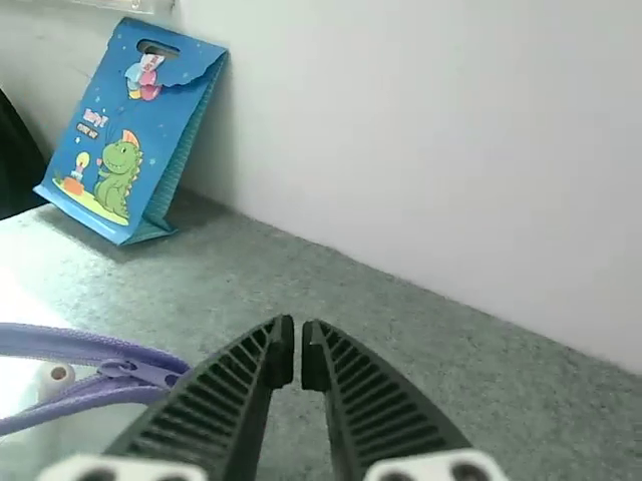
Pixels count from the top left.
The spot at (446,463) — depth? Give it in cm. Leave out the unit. 7.3
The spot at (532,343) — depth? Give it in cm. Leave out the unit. 45.9
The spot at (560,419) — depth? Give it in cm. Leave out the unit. 38.4
